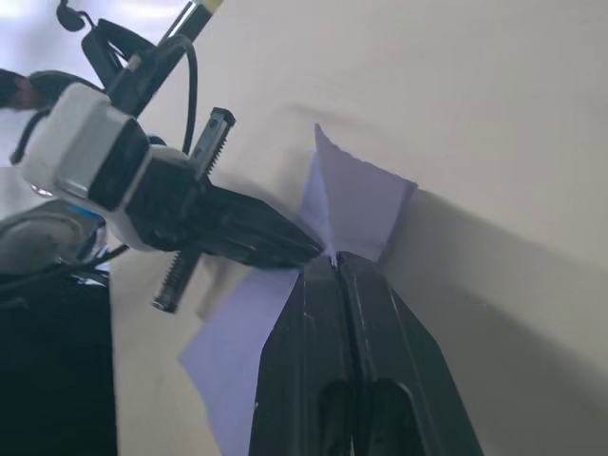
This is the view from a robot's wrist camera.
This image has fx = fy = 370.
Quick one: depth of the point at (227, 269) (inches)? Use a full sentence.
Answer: From the viewpoint of this photo, the point at (227, 269) is 9.3 inches away.
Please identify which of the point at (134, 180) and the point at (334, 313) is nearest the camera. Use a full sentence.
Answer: Of the point at (334, 313) and the point at (134, 180), the one nearer the lens is the point at (334, 313).
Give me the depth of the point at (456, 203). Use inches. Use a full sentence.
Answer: The depth at the point at (456, 203) is 5.7 inches.
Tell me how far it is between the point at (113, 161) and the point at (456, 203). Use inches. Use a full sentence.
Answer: The point at (113, 161) and the point at (456, 203) are 5.8 inches apart.
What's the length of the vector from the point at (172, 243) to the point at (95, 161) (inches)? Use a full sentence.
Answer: The actual distance between the point at (172, 243) and the point at (95, 161) is close to 2.3 inches.
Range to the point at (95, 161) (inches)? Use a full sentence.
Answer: The distance from the camera to the point at (95, 161) is 6.2 inches.
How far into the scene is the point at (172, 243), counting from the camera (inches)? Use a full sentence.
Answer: Seen from the camera, the point at (172, 243) lies at a depth of 7.8 inches.
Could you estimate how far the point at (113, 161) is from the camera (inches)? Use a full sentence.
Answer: The camera is separated from the point at (113, 161) by 6.5 inches.
